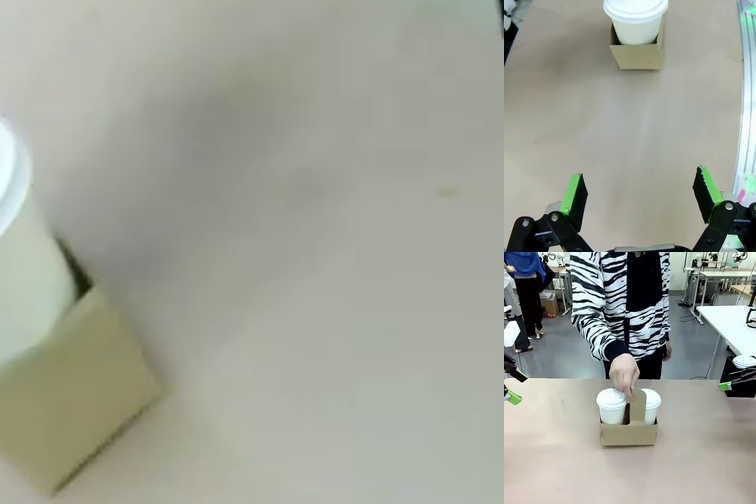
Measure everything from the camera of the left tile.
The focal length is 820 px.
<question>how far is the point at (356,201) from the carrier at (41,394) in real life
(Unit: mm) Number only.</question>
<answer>206</answer>
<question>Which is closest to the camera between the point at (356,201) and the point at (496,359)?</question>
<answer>point at (496,359)</answer>
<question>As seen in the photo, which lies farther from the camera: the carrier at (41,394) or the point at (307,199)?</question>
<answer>point at (307,199)</answer>
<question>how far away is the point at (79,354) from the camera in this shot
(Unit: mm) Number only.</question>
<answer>368</answer>
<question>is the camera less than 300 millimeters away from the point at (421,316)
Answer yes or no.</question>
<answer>No</answer>
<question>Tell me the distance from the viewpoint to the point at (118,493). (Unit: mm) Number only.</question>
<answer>390</answer>
